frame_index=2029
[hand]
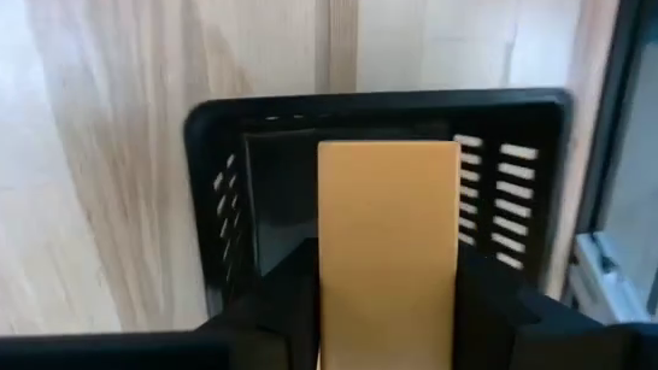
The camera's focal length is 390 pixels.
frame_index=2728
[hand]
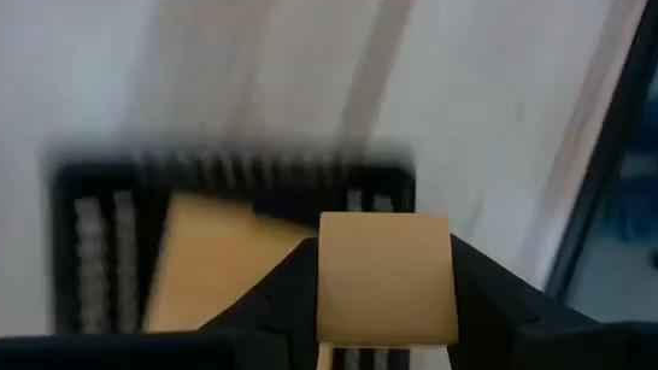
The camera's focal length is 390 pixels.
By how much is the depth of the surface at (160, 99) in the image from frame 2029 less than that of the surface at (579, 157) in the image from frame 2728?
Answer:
0.082 metres
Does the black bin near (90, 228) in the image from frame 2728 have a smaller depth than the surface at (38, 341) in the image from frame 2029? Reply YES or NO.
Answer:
NO
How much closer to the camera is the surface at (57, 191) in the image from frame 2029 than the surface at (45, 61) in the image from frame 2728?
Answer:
0.026 metres
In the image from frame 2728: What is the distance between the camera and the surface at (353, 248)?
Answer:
0.089 metres
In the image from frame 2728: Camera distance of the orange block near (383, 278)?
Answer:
0.085 metres
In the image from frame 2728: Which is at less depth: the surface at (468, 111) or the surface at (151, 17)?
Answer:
The surface at (151, 17)
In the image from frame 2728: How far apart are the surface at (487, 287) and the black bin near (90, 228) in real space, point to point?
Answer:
0.162 metres
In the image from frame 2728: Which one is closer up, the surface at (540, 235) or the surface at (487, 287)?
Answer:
The surface at (487, 287)
